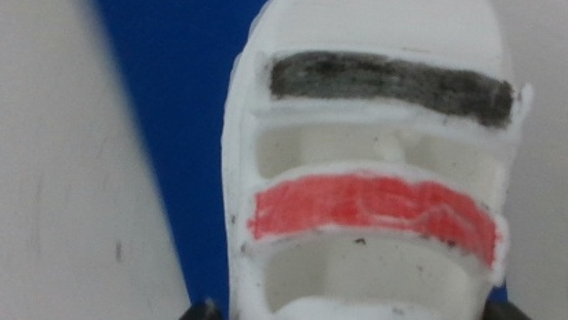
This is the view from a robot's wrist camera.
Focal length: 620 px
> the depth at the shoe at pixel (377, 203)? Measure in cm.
9.3 centimeters.
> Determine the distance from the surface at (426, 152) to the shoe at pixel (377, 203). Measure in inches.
0.6 inches.
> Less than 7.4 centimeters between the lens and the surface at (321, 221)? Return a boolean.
False
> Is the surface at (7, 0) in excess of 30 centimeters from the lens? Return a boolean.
False
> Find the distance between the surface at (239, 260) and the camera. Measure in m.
0.099 meters.
